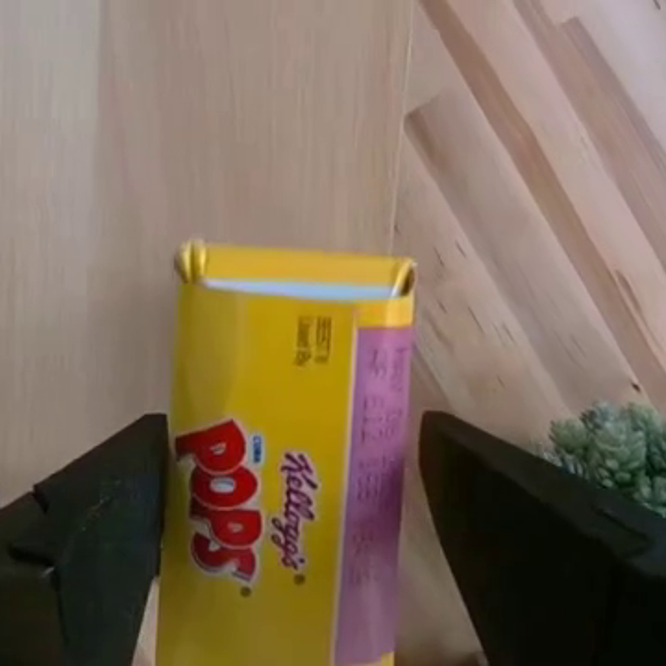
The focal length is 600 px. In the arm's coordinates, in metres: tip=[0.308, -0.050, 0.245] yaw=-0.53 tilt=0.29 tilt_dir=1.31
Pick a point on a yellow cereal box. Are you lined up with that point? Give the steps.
Yellow cereal box: at (293, 332)
Where the gripper would land: (302, 436)
Offset right in the image ≈ -0.002 m
Offset up in the image ≈ 0.021 m
Image right, in the arm's axes = (cos(yaw), sin(yaw)) = (cos(-0.53), sin(-0.53)) = (0.863, -0.506)
Image up, in the arm's axes = (-sin(yaw), cos(yaw)) = (0.506, 0.863)
Move = offset right × image right + offset up × image up = -0.002 × (0.863, -0.506) + 0.021 × (0.506, 0.863) = (0.009, 0.019) m
New position = tip + move = (0.308, -0.050) + (0.009, 0.019) = (0.317, -0.031) m
Length of the move = √(0.009² + 0.019²) = 0.021 m
Lined up (within 0.02 m)? 0.021 ≥ 0.02, so no
